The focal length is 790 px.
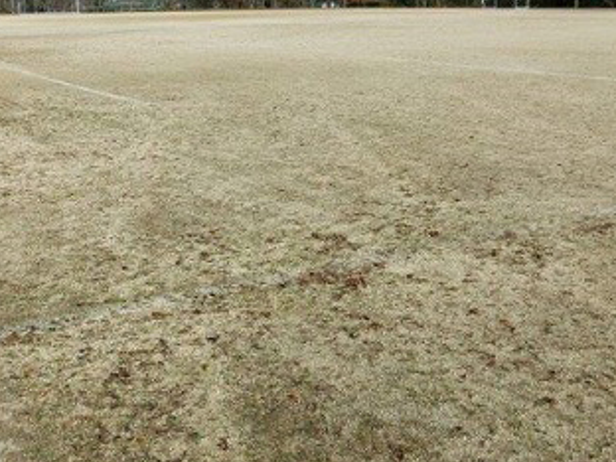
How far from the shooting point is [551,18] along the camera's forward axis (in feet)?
134

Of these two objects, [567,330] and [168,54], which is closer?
[567,330]

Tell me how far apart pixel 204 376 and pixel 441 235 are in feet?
6.45

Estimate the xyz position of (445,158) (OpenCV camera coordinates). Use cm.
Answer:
(112, -59, 641)

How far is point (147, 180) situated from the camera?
19.1 feet

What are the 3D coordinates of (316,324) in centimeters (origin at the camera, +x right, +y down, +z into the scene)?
(4, 39, 328)

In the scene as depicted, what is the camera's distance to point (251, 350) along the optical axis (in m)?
3.07

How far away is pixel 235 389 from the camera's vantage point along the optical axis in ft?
9.12

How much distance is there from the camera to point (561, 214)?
4.79 m

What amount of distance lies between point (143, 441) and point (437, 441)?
904mm

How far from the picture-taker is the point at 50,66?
15934 mm

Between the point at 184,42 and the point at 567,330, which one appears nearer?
the point at 567,330

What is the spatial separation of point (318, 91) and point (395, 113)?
2353mm

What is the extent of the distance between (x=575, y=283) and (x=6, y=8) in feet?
260

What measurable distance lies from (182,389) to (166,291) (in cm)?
96

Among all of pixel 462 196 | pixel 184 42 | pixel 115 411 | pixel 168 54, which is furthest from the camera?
pixel 184 42

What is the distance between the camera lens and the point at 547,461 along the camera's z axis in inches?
91.3

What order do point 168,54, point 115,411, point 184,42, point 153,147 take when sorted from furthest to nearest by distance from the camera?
point 184,42 → point 168,54 → point 153,147 → point 115,411

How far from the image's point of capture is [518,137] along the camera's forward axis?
728cm

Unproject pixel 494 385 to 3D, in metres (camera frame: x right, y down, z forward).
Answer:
(0.65, 0.54, 2.76)

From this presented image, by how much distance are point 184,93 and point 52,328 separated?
8028 mm

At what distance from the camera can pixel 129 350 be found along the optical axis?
3079 mm

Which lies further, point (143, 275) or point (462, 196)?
point (462, 196)
